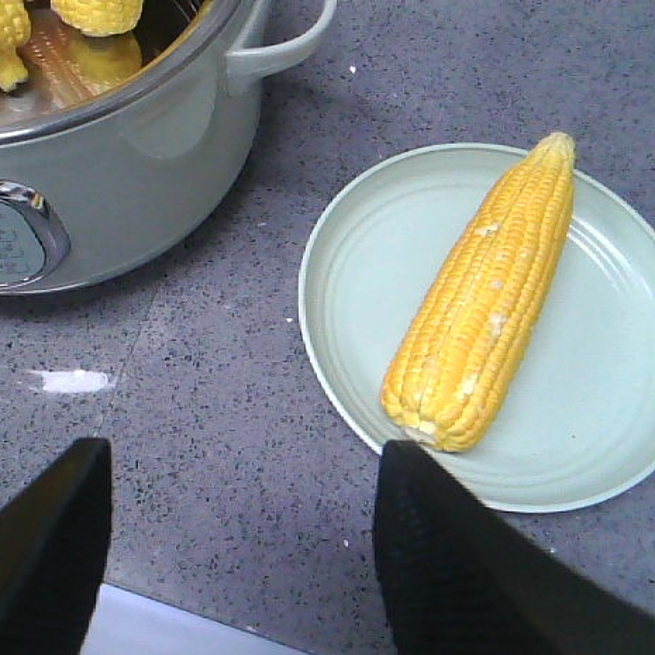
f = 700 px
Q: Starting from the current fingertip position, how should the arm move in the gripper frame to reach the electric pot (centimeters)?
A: Left: 7.8 centimeters / up: 1.3 centimeters / forward: 18.0 centimeters
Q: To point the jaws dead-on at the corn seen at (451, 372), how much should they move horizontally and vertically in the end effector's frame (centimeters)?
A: Right: 9.1 centimeters / down: 6.4 centimeters
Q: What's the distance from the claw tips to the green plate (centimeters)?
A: ~28.8 centimeters
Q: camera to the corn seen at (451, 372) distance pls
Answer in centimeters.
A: ~31.1 centimeters
